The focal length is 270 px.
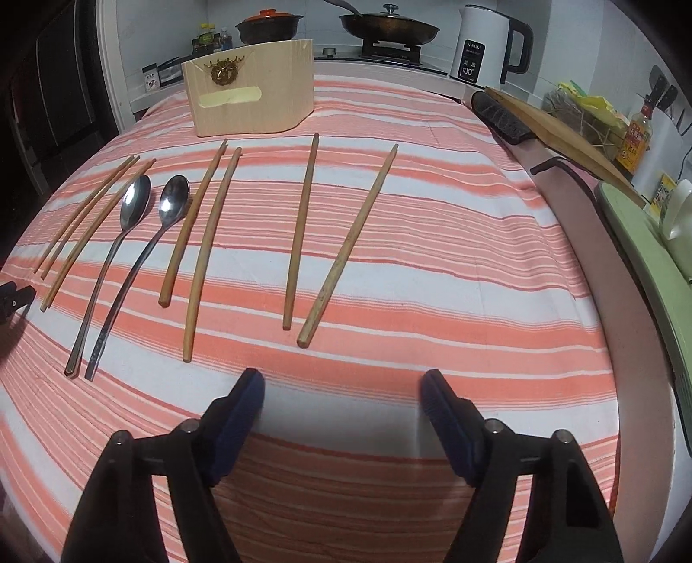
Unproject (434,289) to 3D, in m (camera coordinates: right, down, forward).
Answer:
(0.054, -0.006, 0.150)

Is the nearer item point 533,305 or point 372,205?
point 533,305

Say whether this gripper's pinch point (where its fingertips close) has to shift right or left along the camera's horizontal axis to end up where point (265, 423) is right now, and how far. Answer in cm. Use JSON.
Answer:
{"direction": "left", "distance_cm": 3.5}

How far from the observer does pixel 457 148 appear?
0.256 m

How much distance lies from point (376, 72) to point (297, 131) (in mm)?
388

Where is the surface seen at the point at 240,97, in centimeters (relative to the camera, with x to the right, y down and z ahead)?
(-12.2, -24.5, 23.6)

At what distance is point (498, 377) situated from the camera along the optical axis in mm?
119

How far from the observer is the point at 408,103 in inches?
14.92

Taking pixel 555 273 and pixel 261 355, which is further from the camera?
pixel 555 273

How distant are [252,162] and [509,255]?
24.6cm

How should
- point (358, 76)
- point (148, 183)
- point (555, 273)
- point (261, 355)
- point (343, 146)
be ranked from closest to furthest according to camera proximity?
point (261, 355) → point (555, 273) → point (148, 183) → point (343, 146) → point (358, 76)

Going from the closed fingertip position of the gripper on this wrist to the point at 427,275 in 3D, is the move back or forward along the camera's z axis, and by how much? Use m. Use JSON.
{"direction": "forward", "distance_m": 0.026}

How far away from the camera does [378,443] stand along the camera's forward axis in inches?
4.10

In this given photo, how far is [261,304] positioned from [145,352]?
77mm

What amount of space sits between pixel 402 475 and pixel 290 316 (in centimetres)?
9.6

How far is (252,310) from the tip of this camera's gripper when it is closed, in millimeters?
59

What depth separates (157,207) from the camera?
19.5 centimetres

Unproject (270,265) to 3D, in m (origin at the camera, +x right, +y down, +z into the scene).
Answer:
(-0.043, -0.021, 0.157)

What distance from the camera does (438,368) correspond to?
0.404ft

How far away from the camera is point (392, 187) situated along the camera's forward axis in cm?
20.6

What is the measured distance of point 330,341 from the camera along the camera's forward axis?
5.17 inches

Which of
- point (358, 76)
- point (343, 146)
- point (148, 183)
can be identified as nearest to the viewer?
point (148, 183)

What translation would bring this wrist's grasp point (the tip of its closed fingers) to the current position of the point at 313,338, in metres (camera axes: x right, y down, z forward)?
(-0.015, -0.017, 0.003)

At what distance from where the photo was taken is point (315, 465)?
98mm

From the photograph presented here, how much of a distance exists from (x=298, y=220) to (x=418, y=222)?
0.086 metres

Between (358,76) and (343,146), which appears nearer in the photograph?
(343,146)

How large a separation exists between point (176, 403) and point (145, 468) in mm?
59
